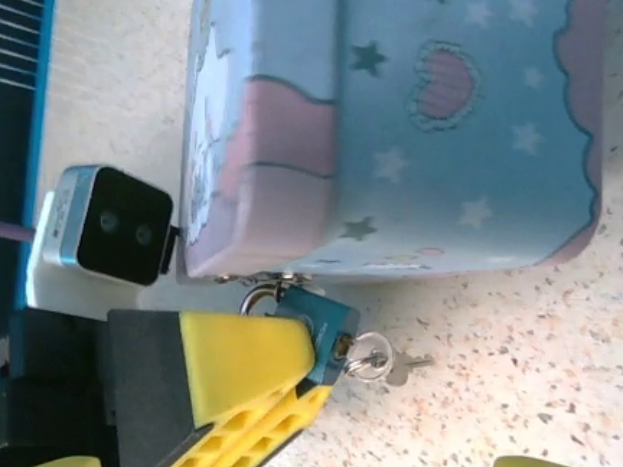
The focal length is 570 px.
> what's the real distance the spot at pixel <237, 427> to the padlock at pixel <315, 317>
I need it in cm. Just the number.
4.0
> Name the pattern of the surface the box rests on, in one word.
Speckled
> Guess how far the spot at pixel <580, 208> is from the lens. I need it in cm. Just the number.
11.6
> So which is further, the padlock at pixel <315, 317> or the spot at pixel <375, 317>?
spot at pixel <375, 317>
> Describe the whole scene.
A yellow and black gripper is at a blue-green padlock that has a key ring and a silver key hanging from it. The padlock is next to a pastel blue and pink box decorated with stars and a heart. A small device with a black face and two round lenses is off to one side, and the surface is pale and speckled.
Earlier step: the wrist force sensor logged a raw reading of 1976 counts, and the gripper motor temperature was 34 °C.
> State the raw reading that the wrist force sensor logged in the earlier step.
The wrist force sensor logged a raw reading of 1976 counts.
> Would you say the spot at pixel <120, 186> is behind the spot at pixel <237, 427>, depth-wise, from the camera's view? (yes/no)
Yes.
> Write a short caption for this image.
Gripper at a padlock on a pastel box
